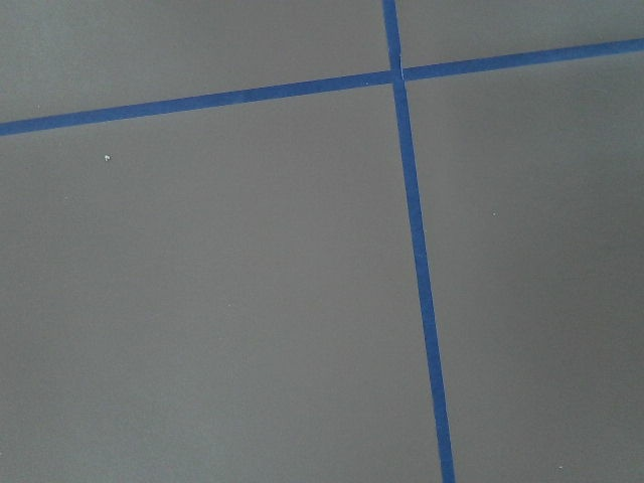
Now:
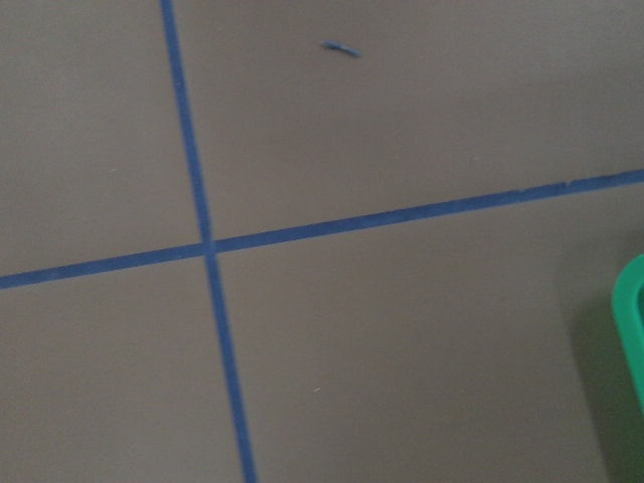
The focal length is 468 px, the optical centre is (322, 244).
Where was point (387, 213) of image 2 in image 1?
[573, 49]
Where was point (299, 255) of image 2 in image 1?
[486, 85]
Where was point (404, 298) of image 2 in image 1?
[585, 129]
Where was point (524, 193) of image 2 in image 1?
out of view
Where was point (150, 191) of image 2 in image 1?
[339, 17]
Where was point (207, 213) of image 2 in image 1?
[397, 41]
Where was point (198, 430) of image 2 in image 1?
[385, 248]
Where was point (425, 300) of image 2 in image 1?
[604, 132]
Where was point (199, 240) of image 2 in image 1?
[388, 68]
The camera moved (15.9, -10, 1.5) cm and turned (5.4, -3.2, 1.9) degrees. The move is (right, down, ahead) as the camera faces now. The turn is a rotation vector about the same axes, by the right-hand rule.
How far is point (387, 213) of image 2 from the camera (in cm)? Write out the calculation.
In image 1: (573, 49)
Lens distortion: small
Without the rotation = (573, 49) rotated by (-5.4, 3.2, -1.9) degrees = (592, 85)
Disparity in x = 592 - 387 = 205 px
Pixels from centre = 592 - 322 = 270 px
Depth = (focal length * move right - pixels from centre * move ahead) / disparity = (468 * 15.9 - 270 * 1.5) / 205 = (7441.2 - 405) / 205 = 7036.2 / 205 = 34.3 cm
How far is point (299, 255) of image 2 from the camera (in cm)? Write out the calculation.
In image 1: (486, 85)
Lens distortion: small
Without the rotation = (486, 85) rotated by (-5.4, 3.2, -1.9) degrees = (506, 124)
Disparity in x = 506 - 299 = 207 px
Pixels from centre = 506 - 322 = 184 px
Depth = (focal length * move right - pixels from centre * move ahead) / disparity = (468 * 15.9 - 184 * 1.5) / 207 = (7441.2 - 276) / 207 = 7165.2 / 207 = 34.6 cm
